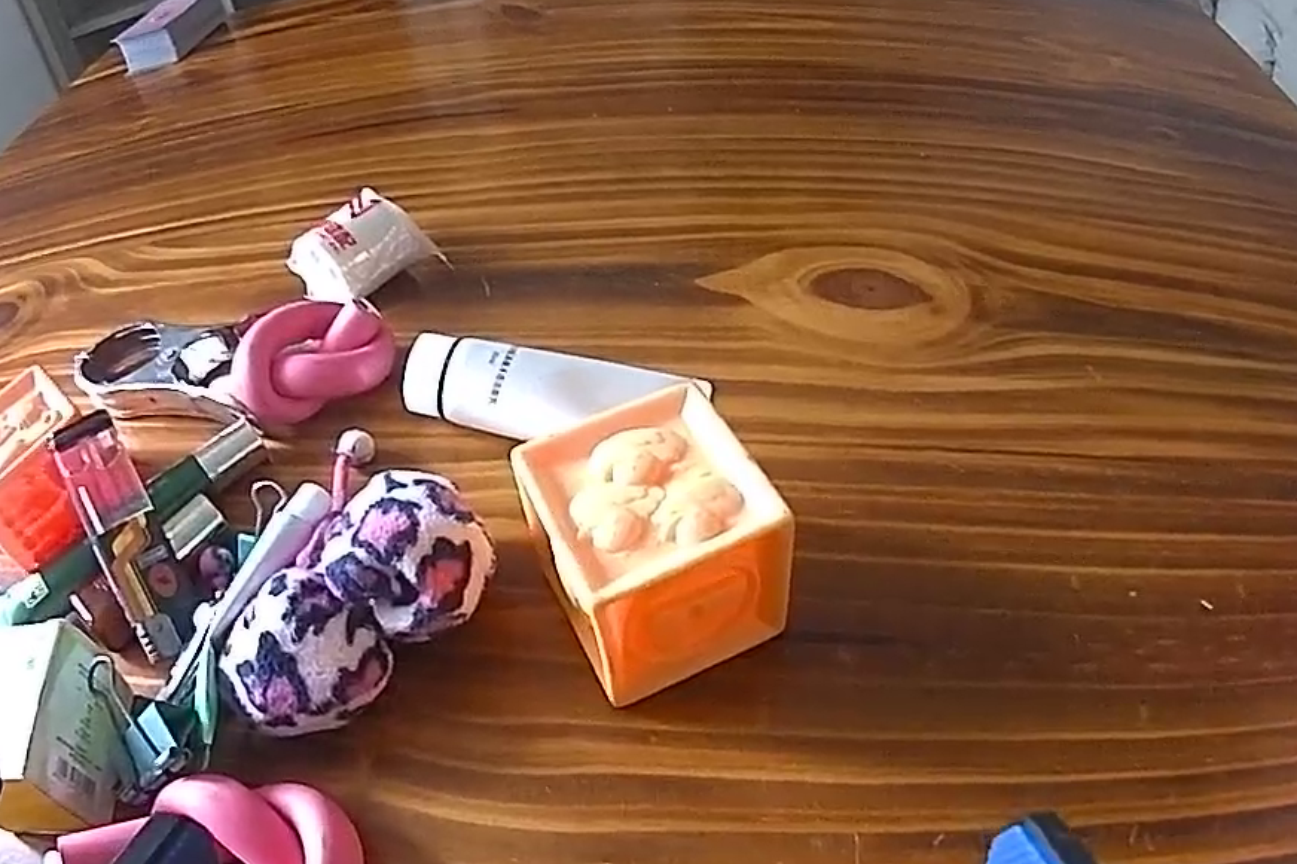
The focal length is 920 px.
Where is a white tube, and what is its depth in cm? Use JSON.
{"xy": [473, 382], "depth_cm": 29.3}
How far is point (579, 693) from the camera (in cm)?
25.1
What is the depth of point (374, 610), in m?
0.24
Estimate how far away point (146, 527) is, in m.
0.26
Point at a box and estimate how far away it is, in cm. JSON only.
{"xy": [664, 537], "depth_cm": 21.4}
